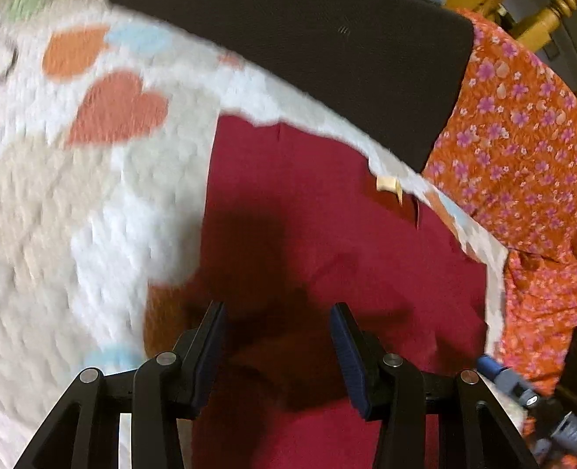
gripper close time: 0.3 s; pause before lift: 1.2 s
What's the z-distance of the beige neck label seen at (386,184) from the camera (inches)? Tell me briefly.
About 11.8 inches from the camera.
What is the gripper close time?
0.3 s
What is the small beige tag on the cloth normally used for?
Showing the brand or size
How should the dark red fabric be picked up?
Pinch a fold of it gently and lift slowly so it doesn't snag or stretch.
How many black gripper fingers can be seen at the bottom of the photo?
There are two black gripper fingers.
camera to the dark red garment seen at (325,239) distance pls
I need it in inches. Tell me briefly.
That's 8.6 inches.
